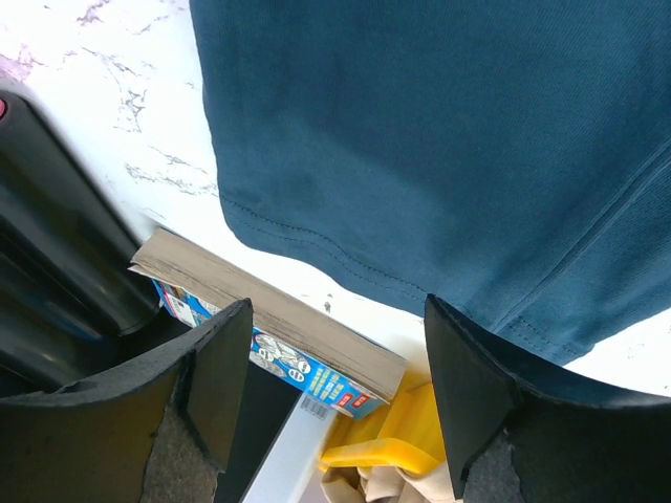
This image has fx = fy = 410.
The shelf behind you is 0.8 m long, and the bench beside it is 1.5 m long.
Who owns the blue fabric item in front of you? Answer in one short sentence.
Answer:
I can't tell who owns it from the photo.
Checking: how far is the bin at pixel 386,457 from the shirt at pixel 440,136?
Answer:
187 millimeters
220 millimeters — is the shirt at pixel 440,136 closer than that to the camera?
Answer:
yes
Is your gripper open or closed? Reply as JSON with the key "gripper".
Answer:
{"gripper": "open"}
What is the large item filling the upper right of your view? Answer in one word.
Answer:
Fabric
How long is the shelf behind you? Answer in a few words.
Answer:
0.8 m long
